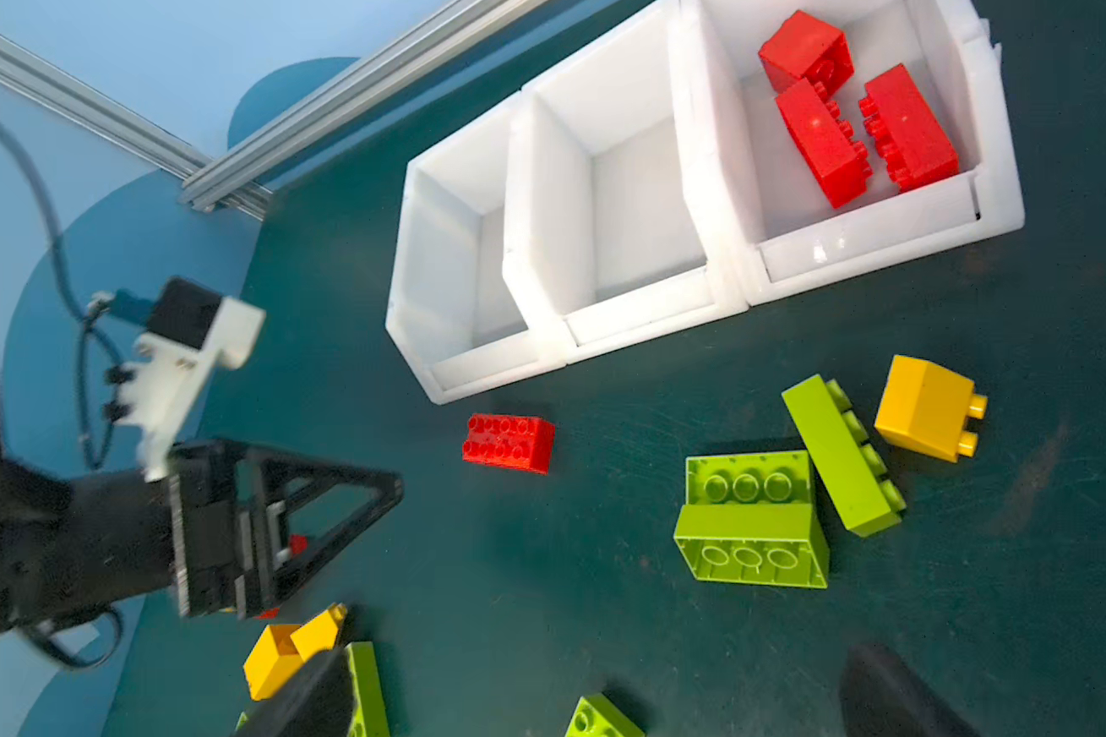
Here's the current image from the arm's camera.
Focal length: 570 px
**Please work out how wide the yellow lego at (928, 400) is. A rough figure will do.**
about 3 centimeters

